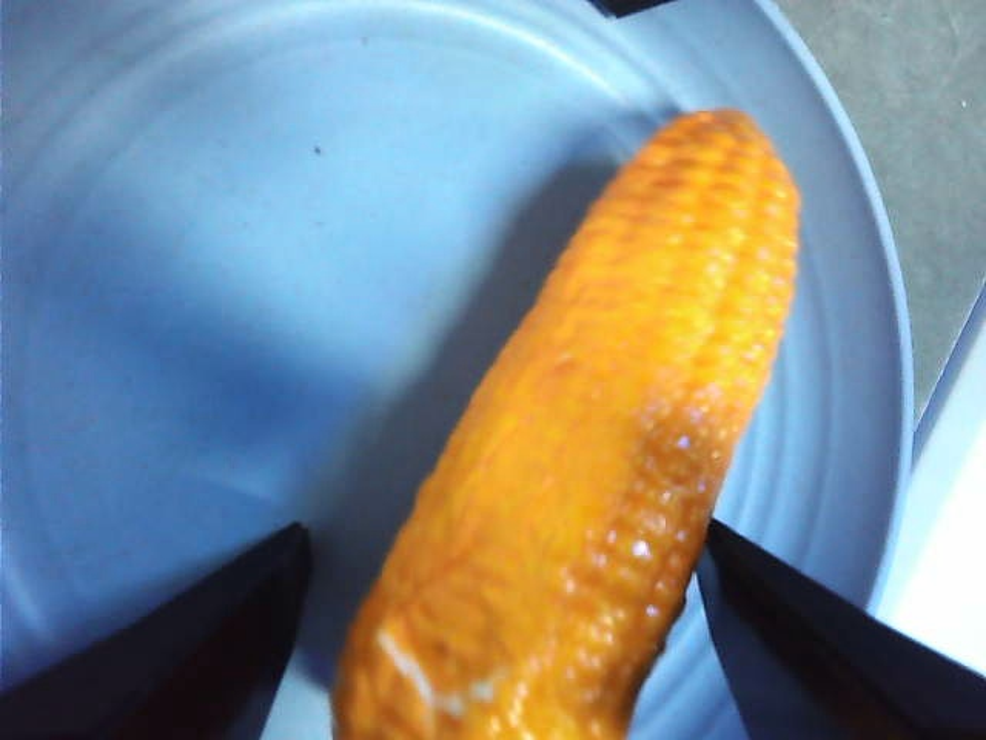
- tool tip to the cob at x=506, y=532 (metres): 0.023
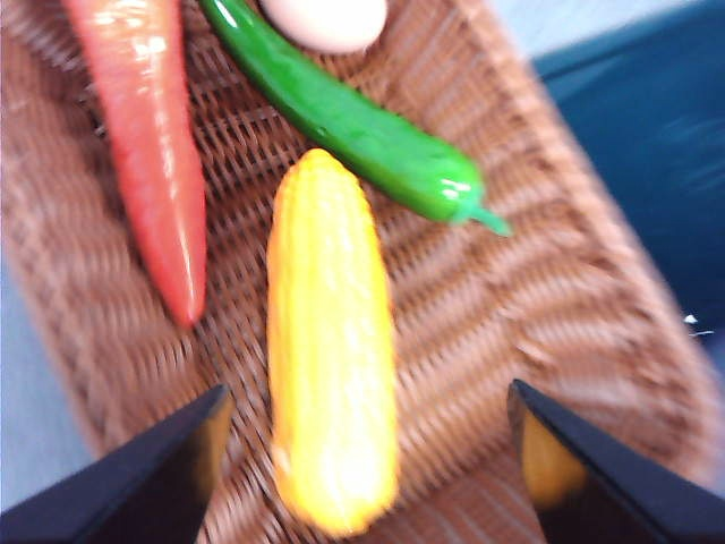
- tool tip to the carrot (metres): 0.135
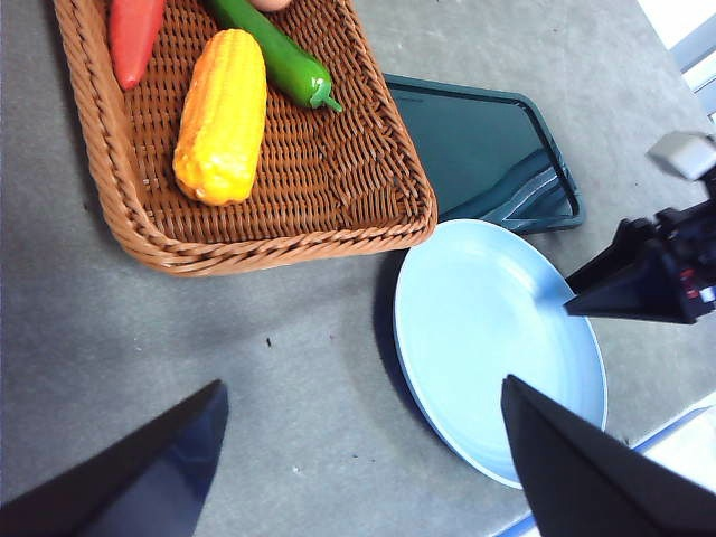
- tool tip to the brown wicker basket at x=280, y=241 (metres): 0.150
